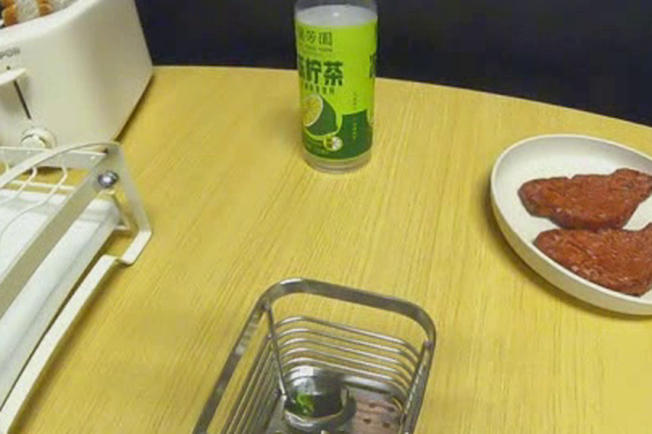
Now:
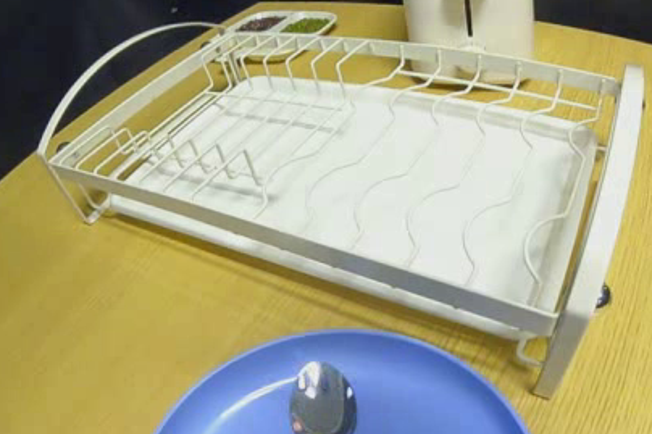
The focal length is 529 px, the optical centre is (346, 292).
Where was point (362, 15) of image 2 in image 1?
hidden
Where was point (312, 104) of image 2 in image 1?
out of view
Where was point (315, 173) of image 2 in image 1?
out of view
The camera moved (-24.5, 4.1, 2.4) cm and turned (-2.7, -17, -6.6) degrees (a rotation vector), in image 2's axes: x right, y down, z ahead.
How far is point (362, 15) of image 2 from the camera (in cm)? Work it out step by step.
In image 1: hidden, so can't triangulate
Depth ≈ 62.4 cm
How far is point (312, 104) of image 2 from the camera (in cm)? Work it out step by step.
In image 1: out of view, so can't triangulate
Depth ≈ 46.4 cm
